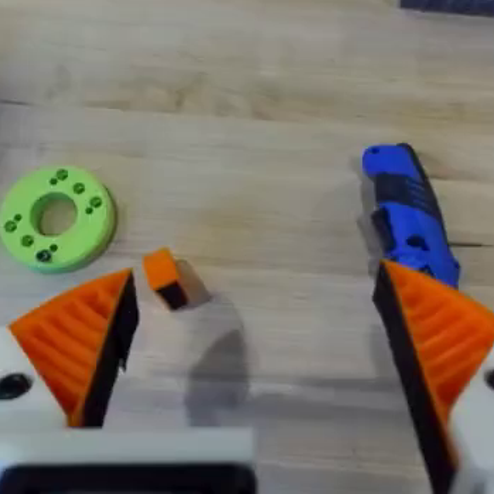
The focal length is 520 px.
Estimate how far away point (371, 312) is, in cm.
41.8
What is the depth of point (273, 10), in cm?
50.3
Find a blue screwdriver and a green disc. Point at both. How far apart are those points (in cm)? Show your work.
Blue screwdriver: at (405, 227), depth ≈ 40.1 cm
Green disc: at (57, 217), depth ≈ 43.2 cm
Offset in the image plane ≈ 28.1 cm
Depth offset = 43.2 − 40.1 = 3.1 cm
Total distance = √(offset in the image plane² + depth offset²) = √(28.1² + 3.1²) = 28.3 cm
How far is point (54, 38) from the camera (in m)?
0.489
